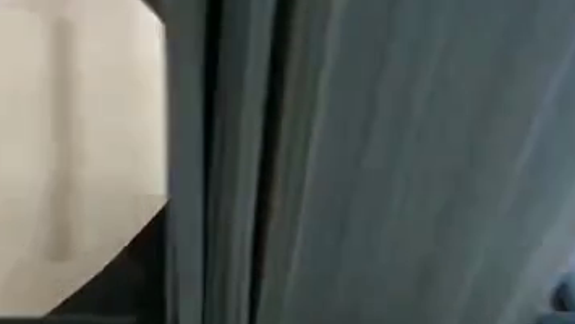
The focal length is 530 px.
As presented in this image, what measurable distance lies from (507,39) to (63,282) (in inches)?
11.68

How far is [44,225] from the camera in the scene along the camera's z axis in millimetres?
300

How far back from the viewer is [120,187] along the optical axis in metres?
0.338

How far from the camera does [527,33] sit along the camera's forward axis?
5.2 cm

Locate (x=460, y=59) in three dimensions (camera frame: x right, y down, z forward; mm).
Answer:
(16, -10, 52)

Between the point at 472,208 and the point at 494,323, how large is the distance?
0.037 feet

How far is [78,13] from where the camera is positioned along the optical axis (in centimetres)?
37.0

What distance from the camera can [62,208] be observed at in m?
0.310

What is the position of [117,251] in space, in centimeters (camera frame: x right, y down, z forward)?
(-10.6, 5.6, 32.1)

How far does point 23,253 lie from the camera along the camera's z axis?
28.8 centimetres

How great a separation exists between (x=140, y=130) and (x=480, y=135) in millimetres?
332

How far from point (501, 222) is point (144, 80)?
35.6 centimetres

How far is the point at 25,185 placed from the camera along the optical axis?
30.2 cm

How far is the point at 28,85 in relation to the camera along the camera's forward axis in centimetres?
32.7

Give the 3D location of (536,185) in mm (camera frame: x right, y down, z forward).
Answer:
(24, 2, 56)

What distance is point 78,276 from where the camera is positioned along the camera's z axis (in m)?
0.301
